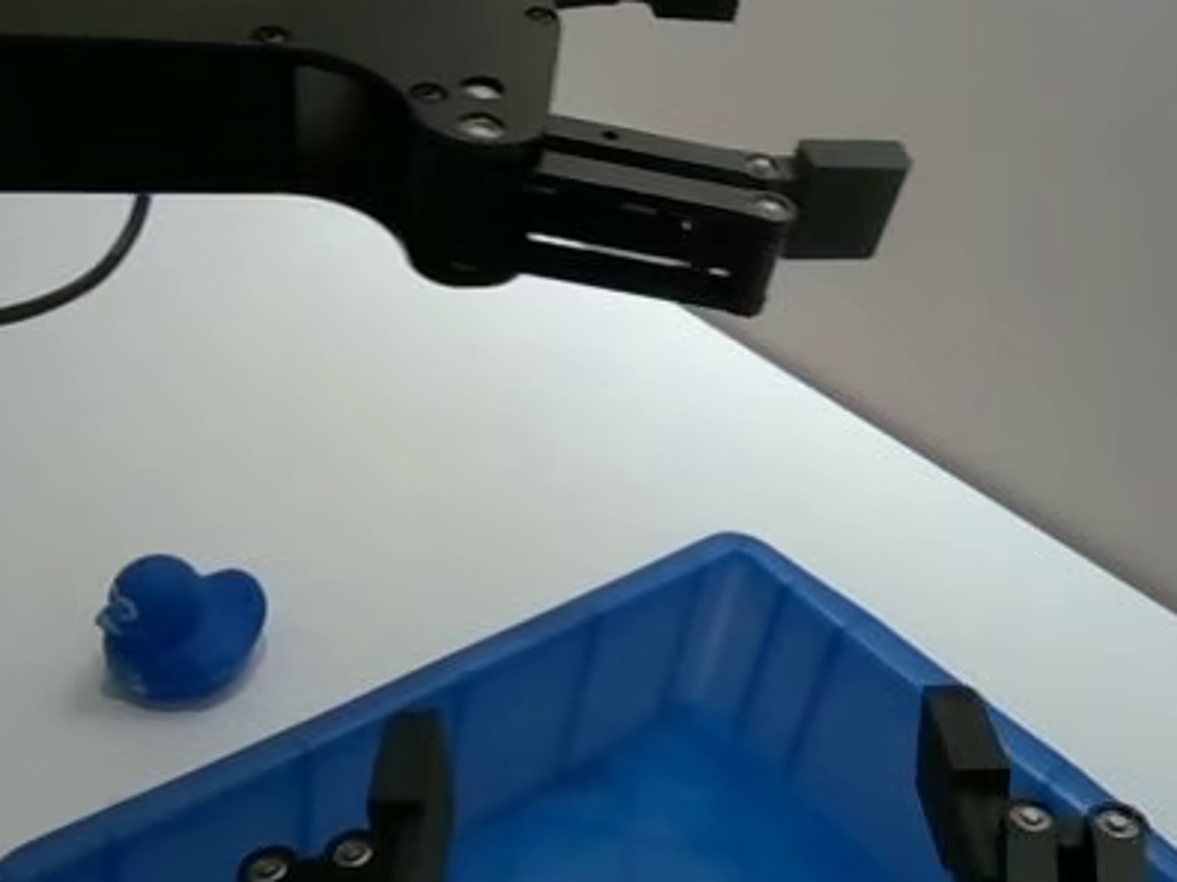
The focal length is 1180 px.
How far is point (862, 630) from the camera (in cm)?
34.9
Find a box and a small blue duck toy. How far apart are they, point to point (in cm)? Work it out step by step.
Box: at (594, 692), depth ≈ 35.1 cm
Small blue duck toy: at (177, 627), depth ≈ 36.8 cm
Difference across the image ≈ 13.3 cm
Depth difference = 36.8 − 35.1 = 1.7 cm
Distance = √(difference across the image² + depth difference²) = √(13.3² + 1.7²) = 13.4 cm
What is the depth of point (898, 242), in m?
0.58
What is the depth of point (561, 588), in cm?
46.0
